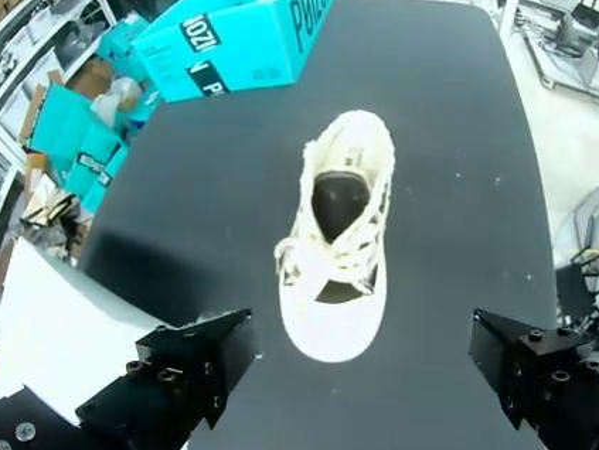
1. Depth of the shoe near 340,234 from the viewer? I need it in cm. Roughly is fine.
24 centimeters
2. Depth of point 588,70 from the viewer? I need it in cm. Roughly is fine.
98 centimeters
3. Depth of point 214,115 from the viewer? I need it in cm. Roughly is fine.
47 centimeters
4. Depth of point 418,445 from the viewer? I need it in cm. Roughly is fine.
21 centimeters
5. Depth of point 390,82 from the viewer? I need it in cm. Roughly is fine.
41 centimeters
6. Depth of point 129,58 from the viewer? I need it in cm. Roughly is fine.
157 centimeters
